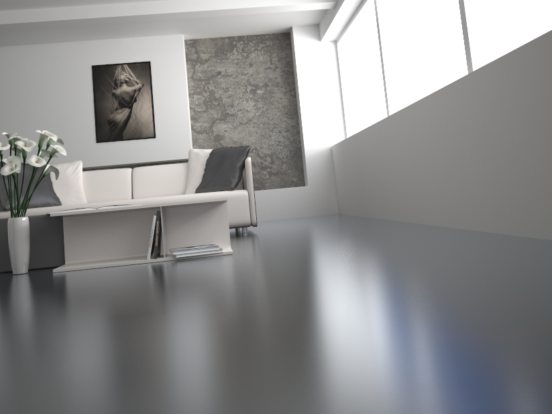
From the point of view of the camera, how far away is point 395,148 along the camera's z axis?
478 cm

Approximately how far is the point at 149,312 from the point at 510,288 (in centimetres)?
100

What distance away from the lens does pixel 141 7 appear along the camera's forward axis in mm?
6122

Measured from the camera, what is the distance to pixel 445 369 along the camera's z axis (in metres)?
0.99

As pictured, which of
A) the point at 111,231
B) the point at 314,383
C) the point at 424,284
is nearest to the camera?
the point at 314,383

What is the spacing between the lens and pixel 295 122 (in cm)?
788

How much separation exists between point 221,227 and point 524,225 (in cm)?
169

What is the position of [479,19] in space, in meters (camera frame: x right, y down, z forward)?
(1.29, -1.18, 3.62)

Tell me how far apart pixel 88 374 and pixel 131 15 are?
562 cm

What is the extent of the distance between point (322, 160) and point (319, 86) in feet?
3.21

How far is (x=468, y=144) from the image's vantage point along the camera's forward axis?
3.34 metres

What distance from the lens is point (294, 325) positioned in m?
1.41

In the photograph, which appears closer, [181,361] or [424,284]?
[181,361]

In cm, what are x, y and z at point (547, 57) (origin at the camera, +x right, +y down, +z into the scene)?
(114, -62, 242)

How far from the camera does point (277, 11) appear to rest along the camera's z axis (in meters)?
6.45

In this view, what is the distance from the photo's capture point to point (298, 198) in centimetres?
761

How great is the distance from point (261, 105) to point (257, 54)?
704 mm

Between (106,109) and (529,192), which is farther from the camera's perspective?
(106,109)

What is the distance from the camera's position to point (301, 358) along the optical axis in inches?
44.3

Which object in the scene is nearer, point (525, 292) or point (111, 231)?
point (525, 292)

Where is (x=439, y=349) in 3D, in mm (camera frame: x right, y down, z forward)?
(292, 252, 1100)

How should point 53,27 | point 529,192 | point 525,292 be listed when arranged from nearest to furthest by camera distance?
1. point 525,292
2. point 529,192
3. point 53,27

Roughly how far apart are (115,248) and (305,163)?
4.39m
